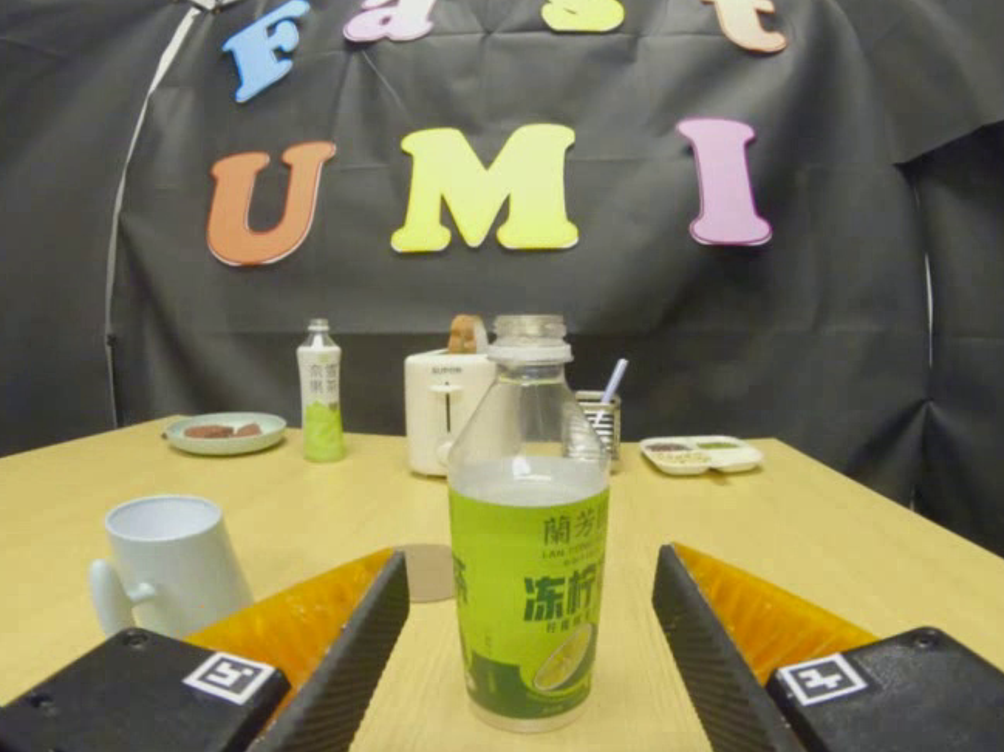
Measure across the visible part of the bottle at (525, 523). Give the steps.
Real span ≈ 5.4 cm
Opposite edges: (450, 523), (607, 523)
Apparent span = 607 - 450 = 157 px
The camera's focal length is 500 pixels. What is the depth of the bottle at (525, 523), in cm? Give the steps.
Distance = focal length * real span / apparent span = 500 * 5.4 / 157 = 17.2 cm
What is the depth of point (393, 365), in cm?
87.2
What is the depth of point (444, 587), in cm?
31.7
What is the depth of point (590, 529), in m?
0.16
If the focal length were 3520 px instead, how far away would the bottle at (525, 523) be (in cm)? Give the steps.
Distance = focal length * real span / apparent span = 3520 * 5.4 / 157 = 121.1 cm
